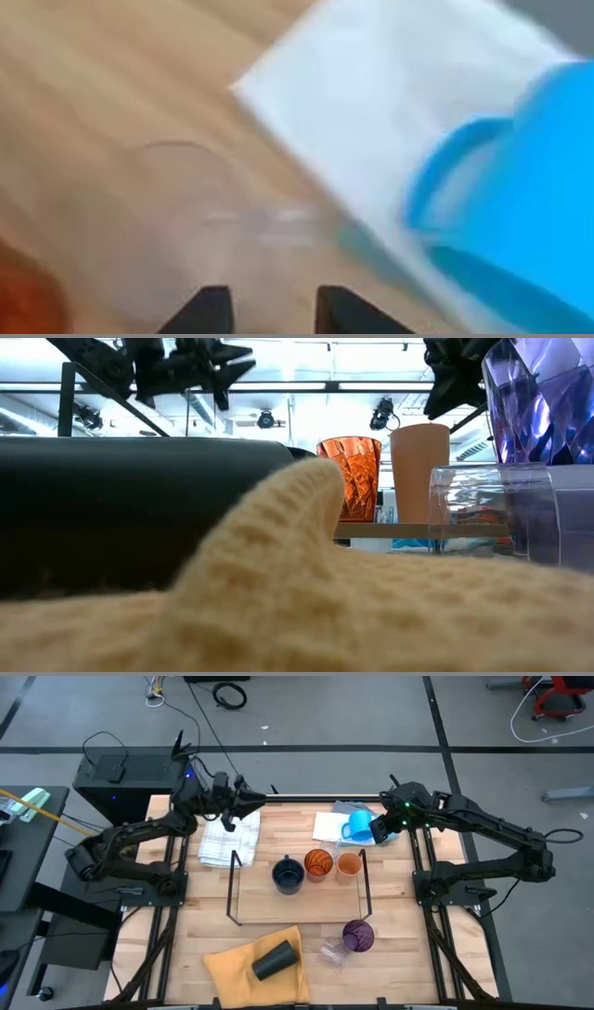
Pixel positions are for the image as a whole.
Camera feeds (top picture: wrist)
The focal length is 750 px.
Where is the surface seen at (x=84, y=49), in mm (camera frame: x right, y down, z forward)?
(-125, -68, 424)

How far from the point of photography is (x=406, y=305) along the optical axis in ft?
1.11

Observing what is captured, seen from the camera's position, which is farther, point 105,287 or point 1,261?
point 105,287

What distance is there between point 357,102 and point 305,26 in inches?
2.14

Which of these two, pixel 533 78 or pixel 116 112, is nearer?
pixel 533 78

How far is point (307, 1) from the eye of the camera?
403 mm

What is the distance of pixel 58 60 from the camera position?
425 millimetres

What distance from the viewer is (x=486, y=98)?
0.34 meters

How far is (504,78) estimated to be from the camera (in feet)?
1.12

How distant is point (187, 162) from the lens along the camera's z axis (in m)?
0.39

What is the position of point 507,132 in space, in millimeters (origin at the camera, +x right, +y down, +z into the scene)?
(76, -12, 283)

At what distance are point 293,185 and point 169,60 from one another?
10.5 centimetres

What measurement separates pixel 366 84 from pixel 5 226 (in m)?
0.21

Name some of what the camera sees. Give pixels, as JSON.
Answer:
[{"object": "small clear glass", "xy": [182, 217]}]

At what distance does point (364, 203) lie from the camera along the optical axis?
13.69 inches

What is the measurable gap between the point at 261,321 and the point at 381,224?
0.07 m

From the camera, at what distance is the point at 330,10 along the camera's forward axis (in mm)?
391

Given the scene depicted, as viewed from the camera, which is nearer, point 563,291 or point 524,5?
point 563,291
